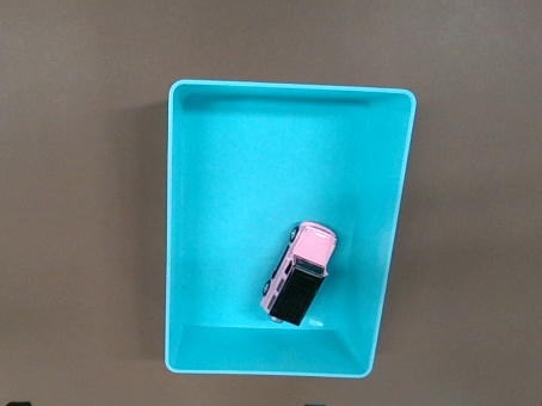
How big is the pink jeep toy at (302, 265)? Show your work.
Real size ≈ 12.9 cm
Endpoints: (274, 320), (323, 226)
Size in pixels = √((323 - 274)² + (320 - 226)²) = 106 px
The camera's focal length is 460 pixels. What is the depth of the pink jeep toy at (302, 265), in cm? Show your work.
Depth = focal length × real size / size in pixels = 460 × 12.9 / 106 = 56.0 cm
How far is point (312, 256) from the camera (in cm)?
55.9
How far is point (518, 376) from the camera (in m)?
0.655
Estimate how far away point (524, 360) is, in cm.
64.7
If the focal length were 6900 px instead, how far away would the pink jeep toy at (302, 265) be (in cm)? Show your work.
Depth = focal length × real size / size in pixels = 6900 × 12.9 / 106 = 839.7 cm
